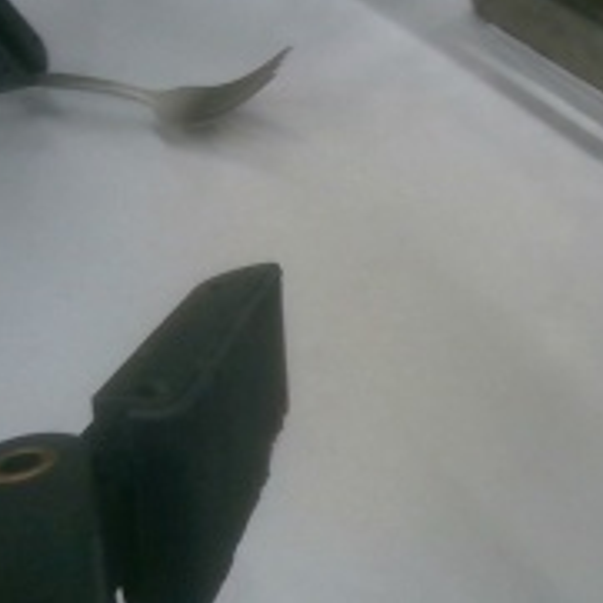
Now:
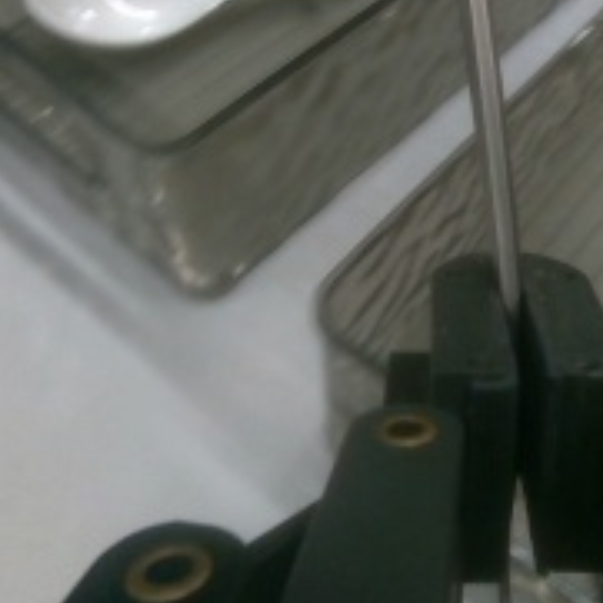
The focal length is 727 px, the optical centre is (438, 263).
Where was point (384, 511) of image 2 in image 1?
on the gripper
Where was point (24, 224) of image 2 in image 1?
[579, 126]
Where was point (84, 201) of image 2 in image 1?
out of view
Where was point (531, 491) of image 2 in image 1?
on the gripper
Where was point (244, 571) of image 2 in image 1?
on the gripper
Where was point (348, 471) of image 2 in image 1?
on the gripper
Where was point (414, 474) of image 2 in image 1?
on the gripper
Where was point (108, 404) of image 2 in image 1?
out of view
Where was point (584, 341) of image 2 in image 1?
on the gripper
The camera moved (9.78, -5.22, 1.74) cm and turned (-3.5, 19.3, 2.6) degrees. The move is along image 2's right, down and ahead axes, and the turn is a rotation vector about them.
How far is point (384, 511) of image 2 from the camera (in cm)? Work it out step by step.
In image 1: it moves with the camera, so can't triangulate
Depth ~ 5.8 cm
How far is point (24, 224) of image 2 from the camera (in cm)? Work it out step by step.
In image 1: (579, 126)
Lens distortion: small
Corrected for the turn = (579, 126) rotated by (3.5, -19.3, -2.6) degrees = (324, 79)
Shift in x = 324 - 24 = 300 px
Pixels from centre = 324 - 438 = -114 px
Depth = (focal length * move right - pixels from centre * move ahead) / shift = (727 * 9.78 - (-114) * 1.74) / 300 = (7110.06 - (-198.36)) / 300 = 7308.42 / 300 = 24.4 cm
